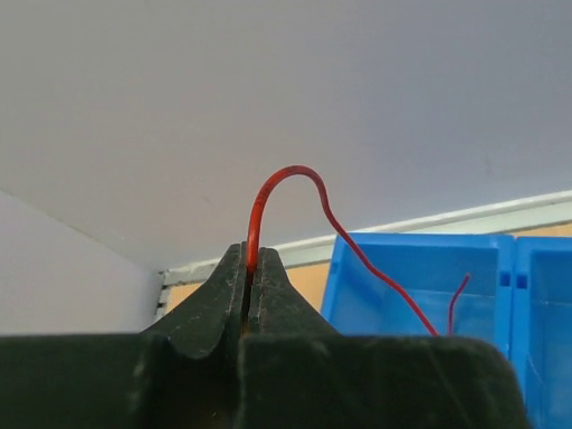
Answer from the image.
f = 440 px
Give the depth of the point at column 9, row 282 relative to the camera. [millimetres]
504
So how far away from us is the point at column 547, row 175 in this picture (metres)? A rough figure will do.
0.43
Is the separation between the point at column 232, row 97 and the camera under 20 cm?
No.
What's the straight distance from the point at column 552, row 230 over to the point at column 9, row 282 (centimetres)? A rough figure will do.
60
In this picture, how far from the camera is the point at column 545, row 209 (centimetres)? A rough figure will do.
46
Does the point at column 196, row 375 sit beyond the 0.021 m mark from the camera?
Yes.
